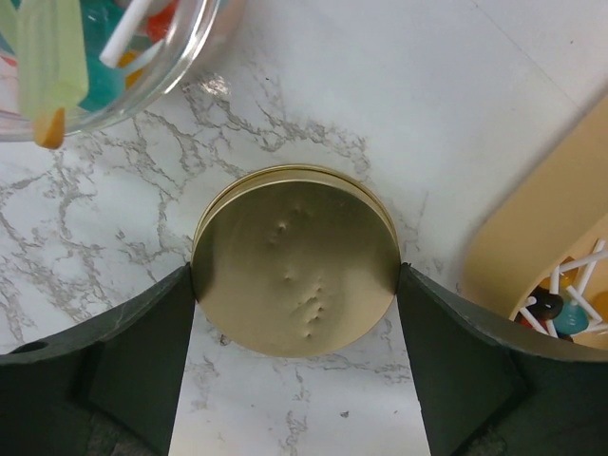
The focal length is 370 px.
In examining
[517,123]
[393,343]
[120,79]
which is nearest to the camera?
[120,79]

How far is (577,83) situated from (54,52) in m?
0.155

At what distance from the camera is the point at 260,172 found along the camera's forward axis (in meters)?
0.136

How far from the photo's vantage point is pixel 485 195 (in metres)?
0.147

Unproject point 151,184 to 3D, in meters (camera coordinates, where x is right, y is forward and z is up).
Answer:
(-0.057, 0.140, 0.017)

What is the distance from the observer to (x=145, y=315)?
0.323 ft

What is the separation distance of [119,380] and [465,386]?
8.1cm

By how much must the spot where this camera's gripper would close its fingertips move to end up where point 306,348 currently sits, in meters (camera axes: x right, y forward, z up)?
(0.004, 0.006, -0.029)

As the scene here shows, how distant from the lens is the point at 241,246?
0.134 metres

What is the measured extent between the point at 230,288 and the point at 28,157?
0.087 m

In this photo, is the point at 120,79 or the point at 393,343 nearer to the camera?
the point at 120,79

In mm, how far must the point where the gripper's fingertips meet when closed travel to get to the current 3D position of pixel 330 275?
15

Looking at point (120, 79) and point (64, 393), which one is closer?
point (64, 393)

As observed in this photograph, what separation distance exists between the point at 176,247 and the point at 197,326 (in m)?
0.042

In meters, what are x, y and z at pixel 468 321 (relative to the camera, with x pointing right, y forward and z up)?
(0.041, 0.090, -0.023)

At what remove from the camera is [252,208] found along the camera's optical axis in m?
0.128

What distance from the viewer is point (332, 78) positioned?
0.126 meters

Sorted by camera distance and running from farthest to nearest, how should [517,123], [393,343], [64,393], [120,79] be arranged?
[393,343] > [517,123] > [120,79] > [64,393]

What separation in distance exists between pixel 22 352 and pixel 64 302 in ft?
0.330

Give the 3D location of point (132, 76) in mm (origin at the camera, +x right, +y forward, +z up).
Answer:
(-42, 92, 38)

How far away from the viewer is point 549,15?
119mm

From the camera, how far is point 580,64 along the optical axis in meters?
0.126

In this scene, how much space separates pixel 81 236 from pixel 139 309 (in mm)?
68

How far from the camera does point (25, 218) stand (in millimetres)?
144

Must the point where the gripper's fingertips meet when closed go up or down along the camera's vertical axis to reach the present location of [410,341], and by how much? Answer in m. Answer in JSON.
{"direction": "down", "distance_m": 0.019}

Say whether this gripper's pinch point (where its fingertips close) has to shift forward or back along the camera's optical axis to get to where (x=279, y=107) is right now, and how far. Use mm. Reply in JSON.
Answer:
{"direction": "back", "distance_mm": 20}

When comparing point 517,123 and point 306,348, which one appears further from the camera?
point 306,348
